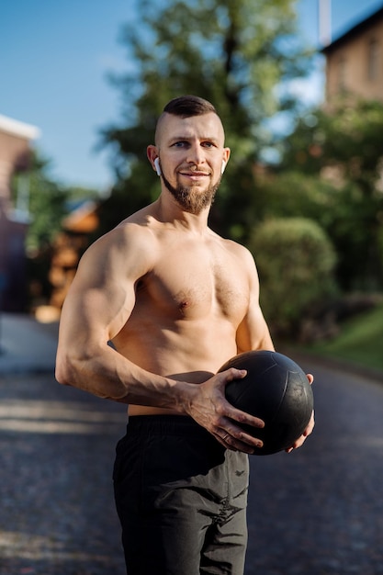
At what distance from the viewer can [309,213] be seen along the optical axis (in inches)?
1118

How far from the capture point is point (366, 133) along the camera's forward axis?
26.6 metres

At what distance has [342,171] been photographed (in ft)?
93.8

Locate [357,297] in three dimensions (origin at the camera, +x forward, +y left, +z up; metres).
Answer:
(23.86, -5.03, -0.29)

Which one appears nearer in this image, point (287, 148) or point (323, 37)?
point (287, 148)

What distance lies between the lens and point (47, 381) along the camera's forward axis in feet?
45.1

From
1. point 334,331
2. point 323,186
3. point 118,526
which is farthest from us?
point 323,186

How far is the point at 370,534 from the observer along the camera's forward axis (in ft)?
18.6

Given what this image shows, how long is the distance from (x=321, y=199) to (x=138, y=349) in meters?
26.3

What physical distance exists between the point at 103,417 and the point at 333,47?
1281 inches

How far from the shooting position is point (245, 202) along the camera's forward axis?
30578mm

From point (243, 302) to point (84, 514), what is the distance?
3.69 m

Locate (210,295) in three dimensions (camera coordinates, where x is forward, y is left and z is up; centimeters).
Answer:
(275, -7, -3)

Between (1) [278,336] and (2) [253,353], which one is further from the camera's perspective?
(1) [278,336]

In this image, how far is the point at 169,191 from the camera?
108 inches

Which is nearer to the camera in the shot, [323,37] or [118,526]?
[118,526]

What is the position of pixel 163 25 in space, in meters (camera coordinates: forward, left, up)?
(30.09, 1.05, 10.01)

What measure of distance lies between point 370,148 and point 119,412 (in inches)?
745

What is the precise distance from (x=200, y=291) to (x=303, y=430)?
22.7 inches

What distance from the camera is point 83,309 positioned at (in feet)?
8.13

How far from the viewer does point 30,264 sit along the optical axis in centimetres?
4266

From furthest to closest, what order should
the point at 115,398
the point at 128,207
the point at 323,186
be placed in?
the point at 128,207, the point at 323,186, the point at 115,398

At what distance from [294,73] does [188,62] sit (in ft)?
14.5
